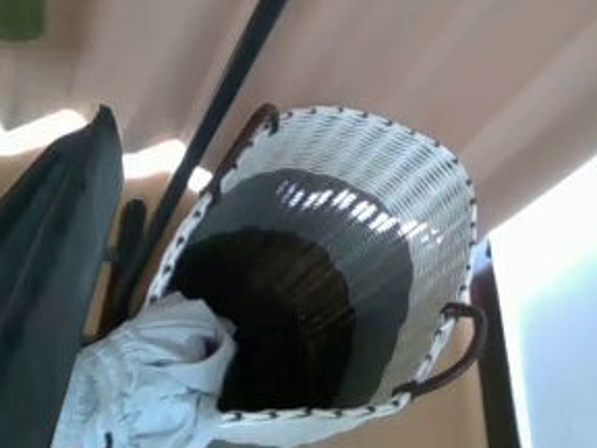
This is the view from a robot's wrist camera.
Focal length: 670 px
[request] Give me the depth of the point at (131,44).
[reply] 1019 millimeters.
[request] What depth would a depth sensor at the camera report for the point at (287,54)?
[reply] 1024 millimeters.
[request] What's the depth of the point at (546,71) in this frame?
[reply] 994 millimeters.
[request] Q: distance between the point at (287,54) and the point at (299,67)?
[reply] 32 millimeters.
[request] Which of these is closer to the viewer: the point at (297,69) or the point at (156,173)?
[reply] The point at (297,69).
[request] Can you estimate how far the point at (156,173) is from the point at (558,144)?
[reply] 710 millimeters.
